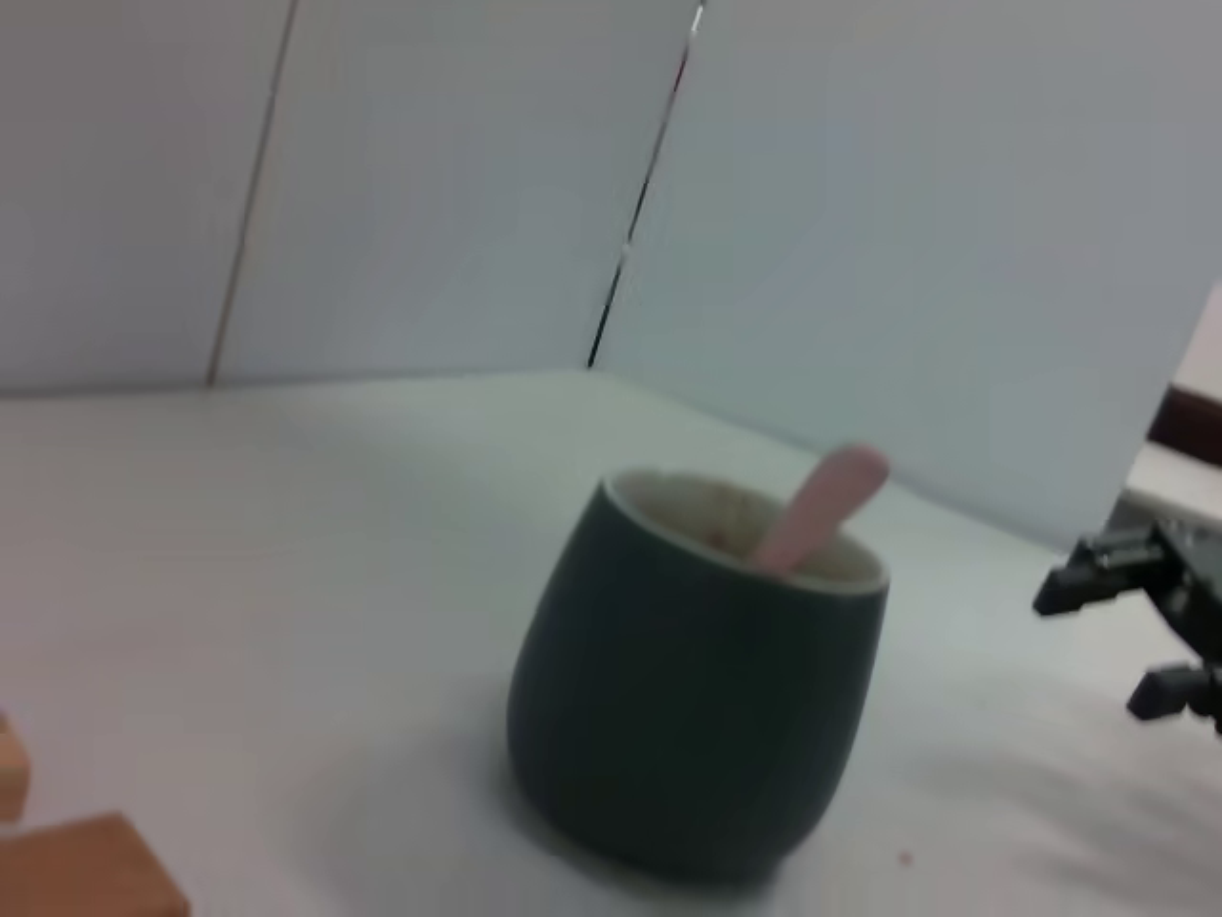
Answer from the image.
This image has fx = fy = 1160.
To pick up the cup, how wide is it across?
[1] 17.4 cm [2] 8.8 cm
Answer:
2
